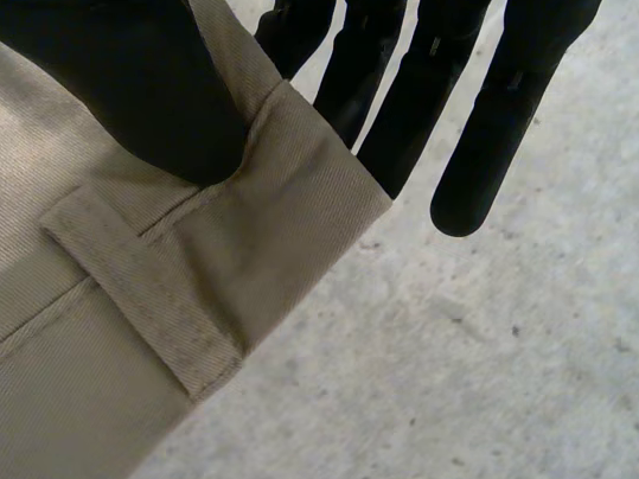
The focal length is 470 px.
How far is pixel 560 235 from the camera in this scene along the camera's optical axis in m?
0.551

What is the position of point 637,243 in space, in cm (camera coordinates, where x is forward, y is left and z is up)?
(53.9, -36.6, -0.5)

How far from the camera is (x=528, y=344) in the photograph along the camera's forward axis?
1.728 feet

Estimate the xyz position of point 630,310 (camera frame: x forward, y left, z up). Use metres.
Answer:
(0.525, -0.347, -0.079)

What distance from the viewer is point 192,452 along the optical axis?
519 mm

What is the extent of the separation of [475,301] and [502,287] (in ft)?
0.115

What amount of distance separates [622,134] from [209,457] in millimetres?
620

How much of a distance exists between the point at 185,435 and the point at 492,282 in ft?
1.279

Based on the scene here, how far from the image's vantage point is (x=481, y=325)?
0.535 metres

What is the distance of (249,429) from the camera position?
0.525 meters

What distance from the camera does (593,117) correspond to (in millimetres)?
582

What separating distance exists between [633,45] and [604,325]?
36.5cm

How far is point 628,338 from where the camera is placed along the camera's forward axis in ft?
1.703

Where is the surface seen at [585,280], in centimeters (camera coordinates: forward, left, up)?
(53.7, -30.4, -4.7)

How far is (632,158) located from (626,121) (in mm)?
50

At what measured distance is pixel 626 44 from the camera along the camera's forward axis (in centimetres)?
59.6

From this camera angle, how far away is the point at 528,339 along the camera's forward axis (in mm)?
528
